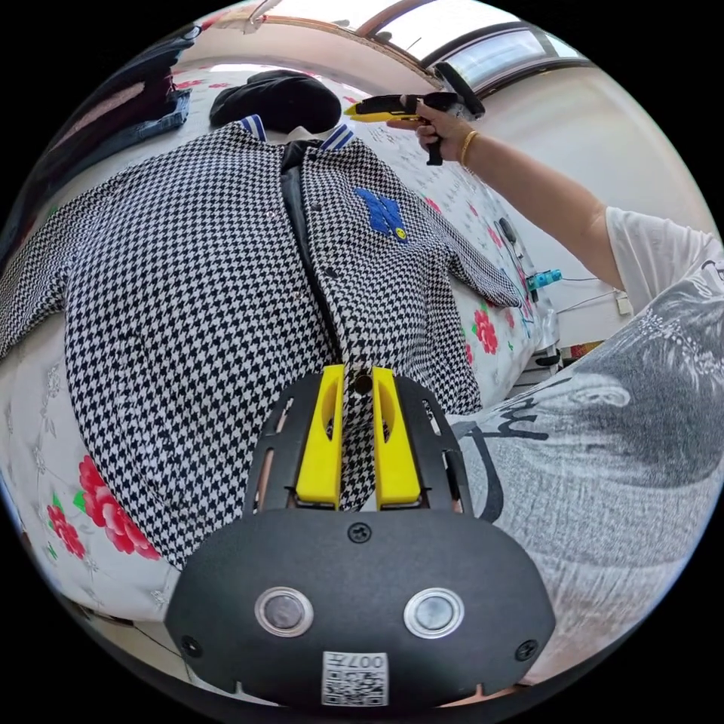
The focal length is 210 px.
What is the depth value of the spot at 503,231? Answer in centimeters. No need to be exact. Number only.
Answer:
98
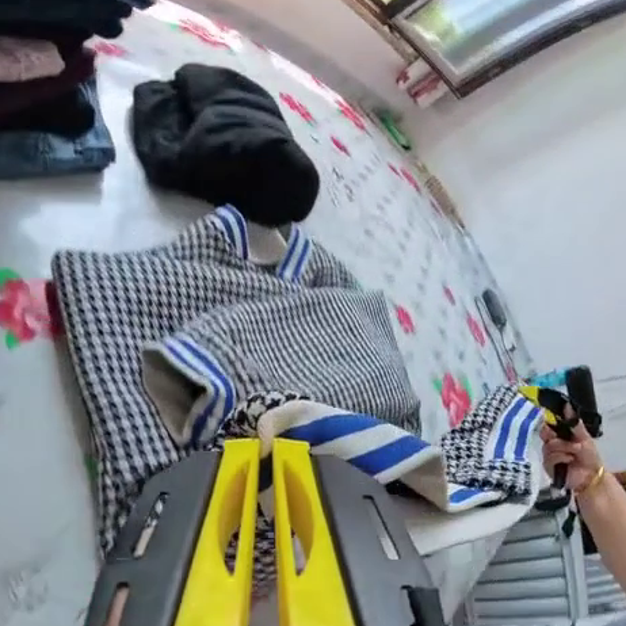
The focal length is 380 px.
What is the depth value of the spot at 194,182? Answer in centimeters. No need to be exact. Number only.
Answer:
62
